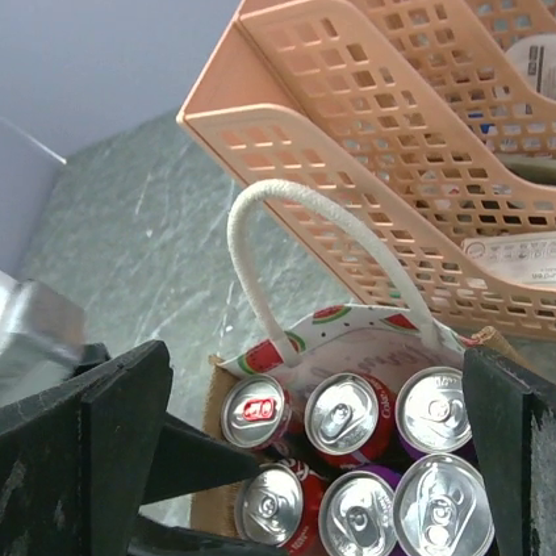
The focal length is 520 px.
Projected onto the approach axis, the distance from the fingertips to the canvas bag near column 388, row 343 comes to 5 in.
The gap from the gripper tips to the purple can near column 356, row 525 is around 8 in.
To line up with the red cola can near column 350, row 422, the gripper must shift right.
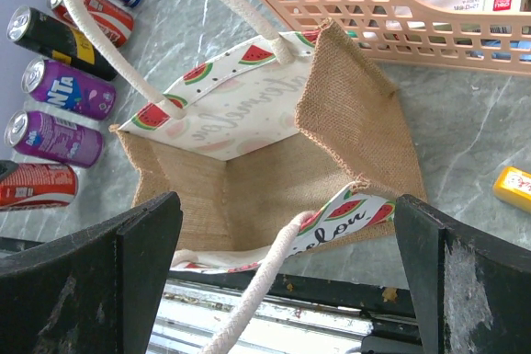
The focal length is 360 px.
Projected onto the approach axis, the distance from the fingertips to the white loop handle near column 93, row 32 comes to 5 in.
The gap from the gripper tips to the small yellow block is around 7 in.
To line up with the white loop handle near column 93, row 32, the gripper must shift left.
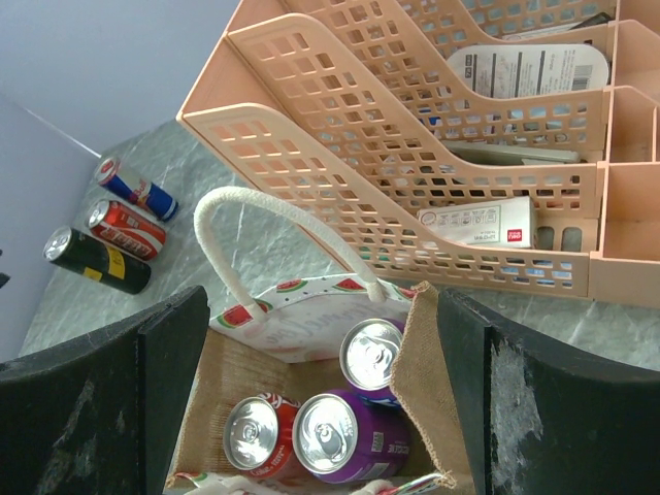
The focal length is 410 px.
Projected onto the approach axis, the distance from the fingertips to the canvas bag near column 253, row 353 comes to 3 in.
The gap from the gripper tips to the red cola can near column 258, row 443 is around 9 in.
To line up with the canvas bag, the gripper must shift left.
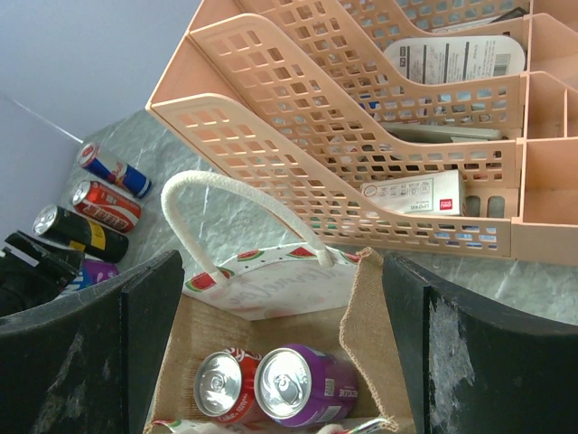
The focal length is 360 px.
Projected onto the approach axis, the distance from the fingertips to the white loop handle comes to 4 in.
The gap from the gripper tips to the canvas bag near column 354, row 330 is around 5 in.
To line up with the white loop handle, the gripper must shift left.
